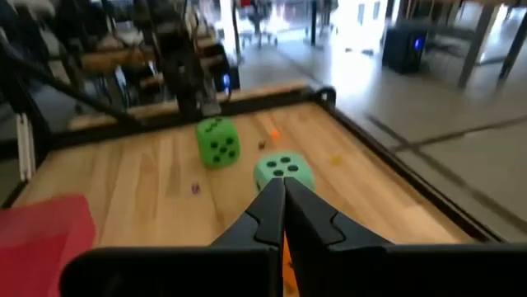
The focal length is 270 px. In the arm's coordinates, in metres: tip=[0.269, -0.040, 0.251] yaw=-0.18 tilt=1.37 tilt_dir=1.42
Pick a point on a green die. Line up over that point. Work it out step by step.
Green die: at (216, 135)
Going straight down, the gripper lands: below the image
Offset right in the image ≈ -0.121 m
Offset up in the image ≈ 0.378 m
Image right, in the arm's axes = (cos(yaw), sin(yaw)) = (cos(-0.18), sin(-0.18)) = (0.984, -0.179)
Image up, in the arm's axes = (-sin(yaw), cos(yaw)) = (0.179, 0.984)
Move = offset right · image right + offset up · image up = -0.121 · (0.984, -0.179) + 0.378 · (0.179, 0.984) = (-0.051, 0.394) m
Goal = tip + move = (0.269, -0.040) + (-0.051, 0.394) = (0.218, 0.354) m
Length of the move = √((-0.051)² + 0.394²) = 0.397 m
Already lined up (within 0.02 m)? 0.397 ≥ 0.02, so no
